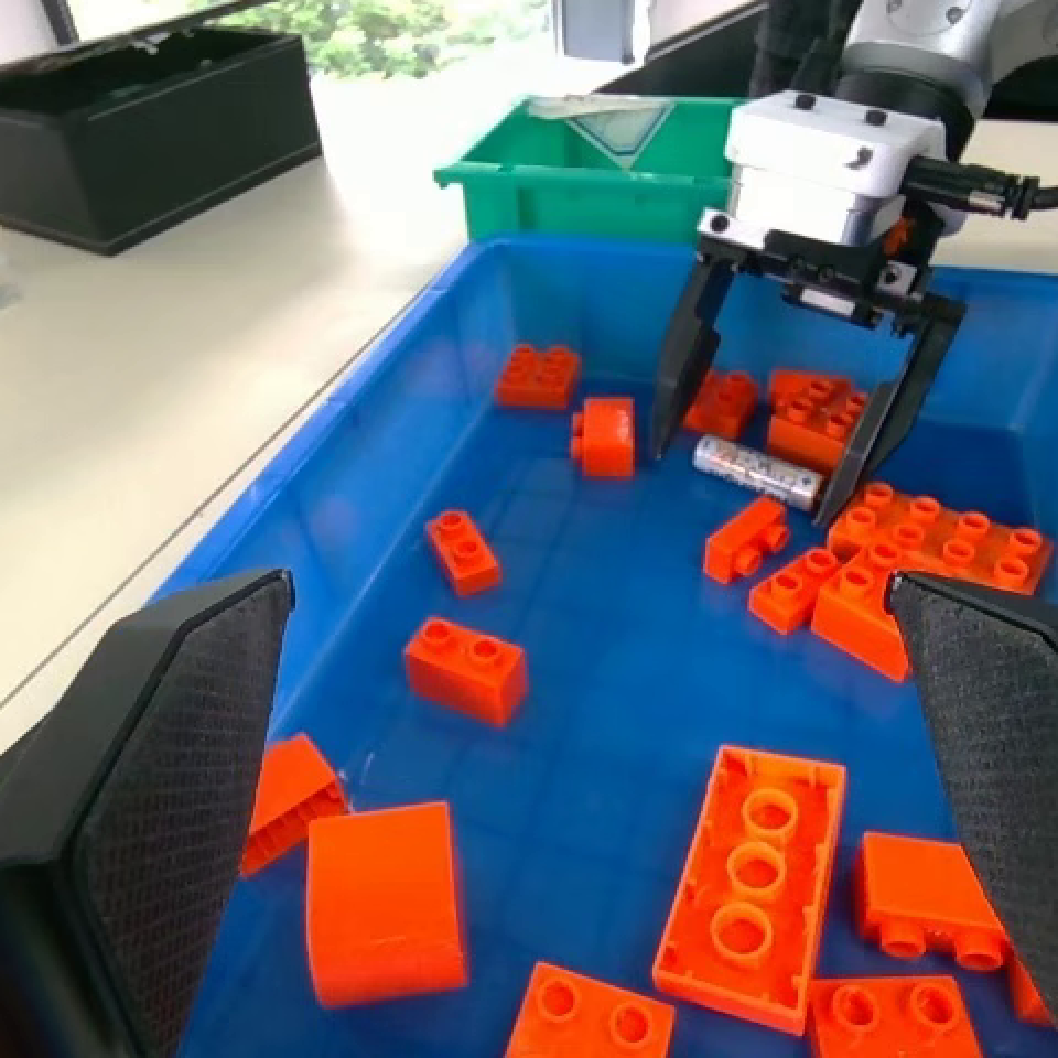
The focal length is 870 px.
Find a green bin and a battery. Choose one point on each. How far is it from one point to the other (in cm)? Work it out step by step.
Green bin: at (660, 203), depth ≈ 35.2 cm
Battery: at (748, 468), depth ≈ 29.3 cm
Difference in the image plane ≈ 11.5 cm
Depth difference = 35.2 − 29.3 = 5.9 cm
Distance = √(difference in the image plane² + depth difference²) = √(11.5² + 5.9²) = 12.9 cm
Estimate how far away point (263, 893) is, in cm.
20.2
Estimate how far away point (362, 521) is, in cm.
27.1
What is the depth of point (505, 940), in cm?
19.2
